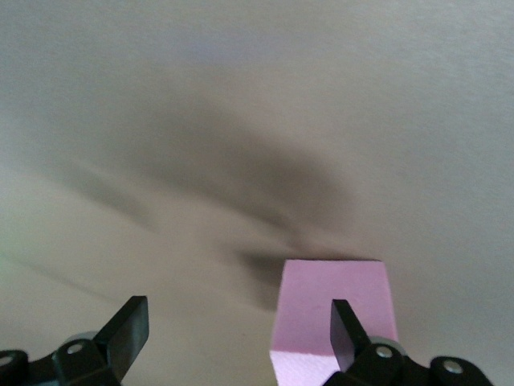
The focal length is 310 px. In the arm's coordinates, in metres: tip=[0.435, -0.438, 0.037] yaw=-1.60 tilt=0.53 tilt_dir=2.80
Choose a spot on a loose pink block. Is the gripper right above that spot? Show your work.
Loose pink block: pixel (309, 310)
Spot straight below the gripper: (255, 255)
Error right in the image ≈ 0.036 m
Error up in the image ≈ 0.003 m
Image right, in the arm's axes = (cos(yaw), sin(yaw)) = (cos(-1.60), sin(-1.60)) = (-0.029, -1.000)
Image up, in the arm's axes = (-sin(yaw), cos(yaw)) = (1.000, -0.029)
Move = error right × image right + error up × image up = 0.036 × (-0.029, -1.000) + 0.003 × (1.000, -0.029) = (0.002, -0.036) m
Target = tip + move = (0.435, -0.438) + (0.002, -0.036) = (0.437, -0.474) m
Length of the move = √(0.002² + (-0.036)²) = 0.036 m
Lined up (within 0.02 m)? 0.036 ≥ 0.02, so no
